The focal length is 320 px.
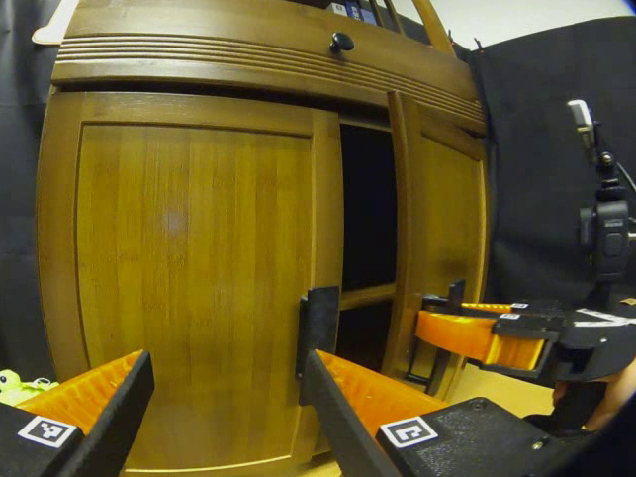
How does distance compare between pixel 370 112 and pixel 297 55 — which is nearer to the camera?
pixel 297 55

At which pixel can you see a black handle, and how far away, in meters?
(318,322), 0.246 meters

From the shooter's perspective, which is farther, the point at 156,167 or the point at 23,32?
the point at 23,32

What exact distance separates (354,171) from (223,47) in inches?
6.78

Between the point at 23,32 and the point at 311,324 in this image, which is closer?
the point at 311,324

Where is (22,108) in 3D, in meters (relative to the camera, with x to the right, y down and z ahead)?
(-0.535, -0.278, 0.347)

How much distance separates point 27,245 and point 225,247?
0.463m

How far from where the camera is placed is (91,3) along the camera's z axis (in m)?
0.147

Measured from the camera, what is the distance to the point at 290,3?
9.43 inches

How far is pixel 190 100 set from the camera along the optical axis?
0.208 metres

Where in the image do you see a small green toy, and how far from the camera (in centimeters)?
[15, 386], 20.9 centimeters

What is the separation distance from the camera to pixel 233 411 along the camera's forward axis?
0.252 metres

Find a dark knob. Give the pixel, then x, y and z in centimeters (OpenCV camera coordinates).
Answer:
[340,40], at (3.6, -21.1, 24.9)

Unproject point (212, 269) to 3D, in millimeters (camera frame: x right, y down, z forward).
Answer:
(-80, 28, 231)

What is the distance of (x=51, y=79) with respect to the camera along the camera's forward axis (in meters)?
0.144

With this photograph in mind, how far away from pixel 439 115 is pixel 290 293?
0.922 ft

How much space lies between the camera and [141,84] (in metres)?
0.188

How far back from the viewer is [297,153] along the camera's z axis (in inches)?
10.21

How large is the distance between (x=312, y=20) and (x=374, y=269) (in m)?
0.291

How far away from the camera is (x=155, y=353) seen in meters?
0.213
